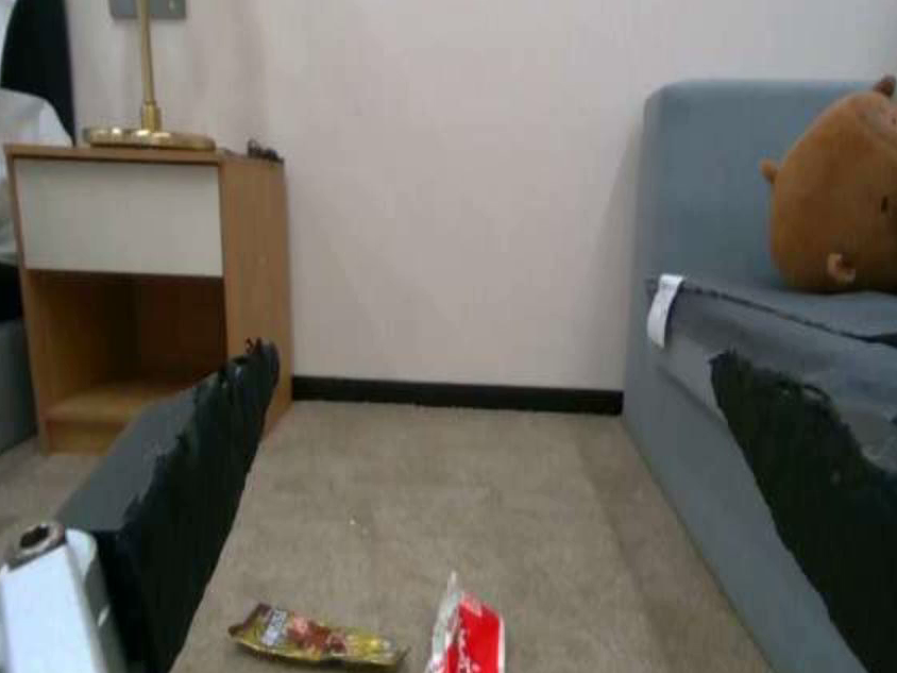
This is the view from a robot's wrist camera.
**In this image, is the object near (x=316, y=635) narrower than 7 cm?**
Yes.

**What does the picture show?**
It shows a carpeted room with two wrappers on the floor, a wooden cabinet on the left and a blue-grey upholstered seat on the right.

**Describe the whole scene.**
Two wrappers, one gold and one red and white, lie on a beige carpet between dark gripper fingers. A wooden bedside cabinet with a brass lamp base stands on the left, and a blue-grey upholstered seat with a brown plush toy is on the right. A plain pale wall with a black skirting board is behind.

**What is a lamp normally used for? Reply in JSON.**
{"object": "lamp", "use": "lighting a room"}

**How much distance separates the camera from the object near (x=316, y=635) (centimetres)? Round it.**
The distance from the camera to the object near (x=316, y=635) is 63 cm.

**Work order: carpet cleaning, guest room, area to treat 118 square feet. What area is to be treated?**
118 square feet

